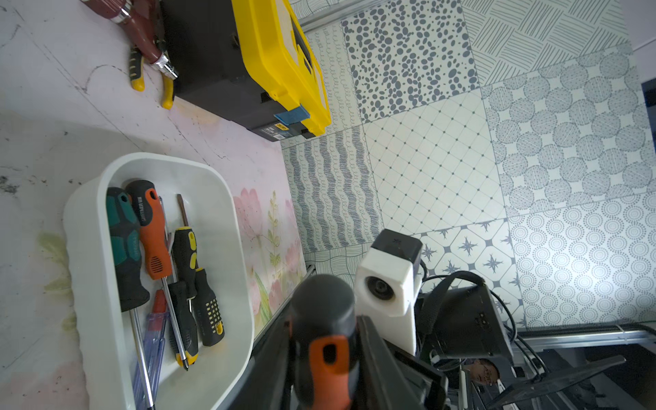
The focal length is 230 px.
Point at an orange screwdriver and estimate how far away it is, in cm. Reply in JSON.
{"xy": [147, 205], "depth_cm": 24.4}
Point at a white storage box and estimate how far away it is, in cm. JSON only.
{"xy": [196, 389], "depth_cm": 25.6}
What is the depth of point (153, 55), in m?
0.29
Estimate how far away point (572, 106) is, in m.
0.60
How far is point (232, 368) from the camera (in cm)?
28.1
